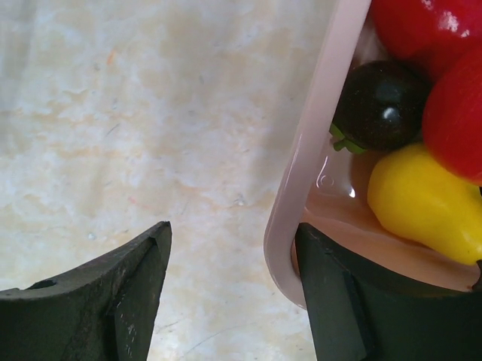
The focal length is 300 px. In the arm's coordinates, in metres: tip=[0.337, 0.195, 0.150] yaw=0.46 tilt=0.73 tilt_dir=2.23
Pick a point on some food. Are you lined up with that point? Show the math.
Food: at (422, 203)
Where the gripper would land if it went straight down: (259, 181)
Gap right in the image ~ 0.106 m
Gap up in the image ~ 0.005 m (as if seen from straight overhead; perspective puts the point's pixel below the landing spot)
Image right, in the arm's axes = (cos(yaw), sin(yaw)) = (cos(0.46), sin(0.46)) = (0.896, 0.444)
Image up, in the arm's axes = (-sin(yaw), cos(yaw)) = (-0.444, 0.896)
Move = gap right * image right + gap up * image up = 0.106 * (0.896, 0.444) + 0.005 * (-0.444, 0.896) = (0.093, 0.052) m
New position = tip + move = (0.337, 0.195) + (0.093, 0.052) = (0.430, 0.247) m
Length of the move = sqrt(0.093**2 + 0.052**2) = 0.107 m
Lined up (within 0.02 m)? 0.107 >= 0.02, so no
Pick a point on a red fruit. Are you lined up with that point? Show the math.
Red fruit: at (427, 34)
Where the gripper would land if it went straight down: (259, 181)
Gap right in the image ~ 0.104 m
Gap up in the image ~ 0.105 m
Image right, in the arm's axes = (cos(yaw), sin(yaw)) = (cos(0.46), sin(0.46)) = (0.896, 0.444)
Image up, in the arm's axes = (-sin(yaw), cos(yaw)) = (-0.444, 0.896)
Move = gap right * image right + gap up * image up = 0.104 * (0.896, 0.444) + 0.105 * (-0.444, 0.896) = (0.047, 0.140) m
New position = tip + move = (0.337, 0.195) + (0.047, 0.140) = (0.384, 0.335) m
Length of the move = sqrt(0.047**2 + 0.140**2) = 0.148 m
Lined up (within 0.02 m)? 0.148 >= 0.02, so no
